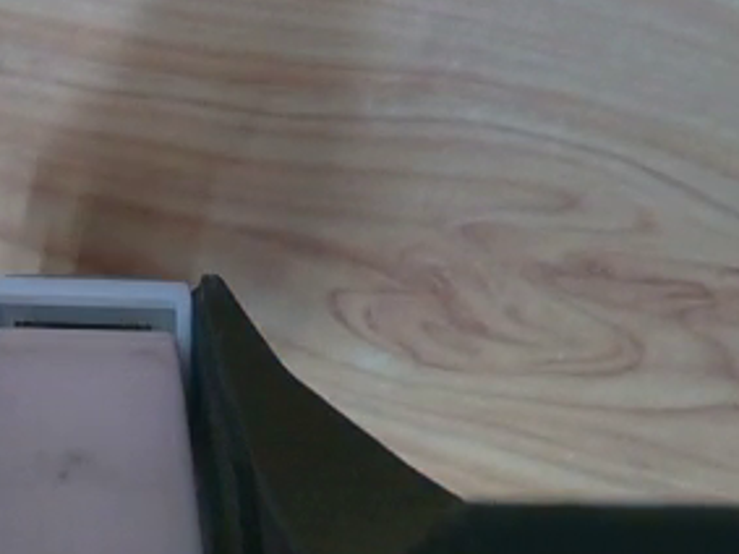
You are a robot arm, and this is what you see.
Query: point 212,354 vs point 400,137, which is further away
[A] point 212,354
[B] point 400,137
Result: [B]
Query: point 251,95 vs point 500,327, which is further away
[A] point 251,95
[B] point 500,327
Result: [B]
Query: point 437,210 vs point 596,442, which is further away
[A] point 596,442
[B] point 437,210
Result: [A]
